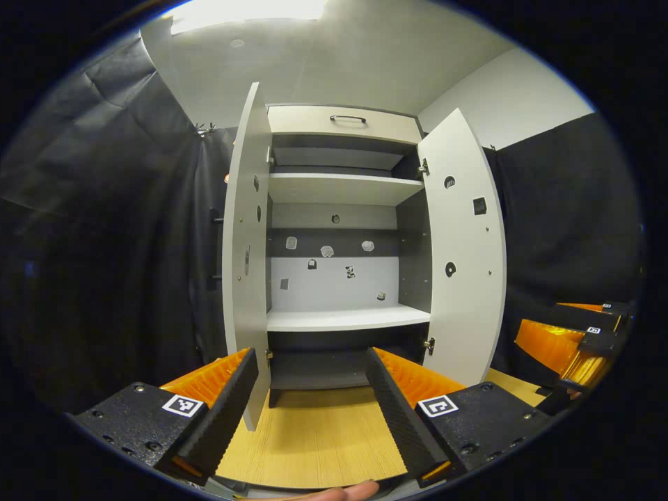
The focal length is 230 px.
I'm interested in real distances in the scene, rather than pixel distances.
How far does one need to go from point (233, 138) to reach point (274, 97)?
1.140 meters

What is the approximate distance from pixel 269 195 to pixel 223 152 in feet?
1.973

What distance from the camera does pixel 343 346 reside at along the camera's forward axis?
2.548 ft

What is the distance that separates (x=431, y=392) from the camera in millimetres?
83

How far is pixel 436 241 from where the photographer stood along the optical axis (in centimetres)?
54.7

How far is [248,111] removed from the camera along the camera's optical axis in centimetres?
30.2

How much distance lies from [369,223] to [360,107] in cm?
48.8

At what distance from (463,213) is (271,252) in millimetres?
608

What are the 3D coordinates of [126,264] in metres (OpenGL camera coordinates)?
(-0.720, -0.054, -0.522)

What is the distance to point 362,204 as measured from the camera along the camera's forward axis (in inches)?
32.49

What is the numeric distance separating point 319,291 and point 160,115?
1123 millimetres

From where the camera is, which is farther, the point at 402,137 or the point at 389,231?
the point at 389,231

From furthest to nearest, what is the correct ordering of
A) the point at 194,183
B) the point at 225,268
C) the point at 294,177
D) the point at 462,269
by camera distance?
the point at 194,183 > the point at 294,177 > the point at 462,269 > the point at 225,268

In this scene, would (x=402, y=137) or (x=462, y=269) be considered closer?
(x=462, y=269)

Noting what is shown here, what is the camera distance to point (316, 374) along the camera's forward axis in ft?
1.927

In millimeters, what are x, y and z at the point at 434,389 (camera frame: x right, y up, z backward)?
(55, -81, -86)

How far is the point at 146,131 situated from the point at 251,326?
936 millimetres

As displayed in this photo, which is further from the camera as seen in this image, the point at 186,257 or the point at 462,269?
the point at 186,257

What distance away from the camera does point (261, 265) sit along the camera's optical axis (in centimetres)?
46.7

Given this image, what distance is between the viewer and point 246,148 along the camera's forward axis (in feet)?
1.045

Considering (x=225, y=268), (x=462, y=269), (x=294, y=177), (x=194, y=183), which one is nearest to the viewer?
(x=225, y=268)

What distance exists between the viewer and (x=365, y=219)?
0.826 metres

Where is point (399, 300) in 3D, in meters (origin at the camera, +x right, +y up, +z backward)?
(0.256, -0.217, -0.820)
